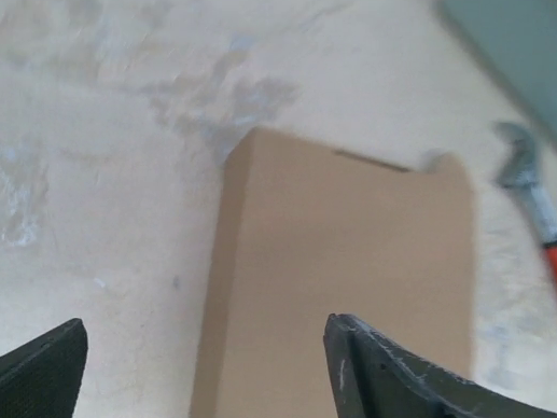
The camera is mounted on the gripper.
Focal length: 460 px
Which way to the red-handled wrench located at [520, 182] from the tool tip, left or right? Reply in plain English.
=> To bring the tool in line with the red-handled wrench located at [520, 182], nudge it right.
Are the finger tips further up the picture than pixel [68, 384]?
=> Yes.
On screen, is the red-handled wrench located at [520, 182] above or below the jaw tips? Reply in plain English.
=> The red-handled wrench located at [520, 182] appears above the jaw tips in the image.
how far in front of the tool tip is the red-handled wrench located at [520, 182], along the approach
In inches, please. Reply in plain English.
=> In the pointing direction, the distance still to close between the jaws and the red-handled wrench located at [520, 182] is 10.1 inches.
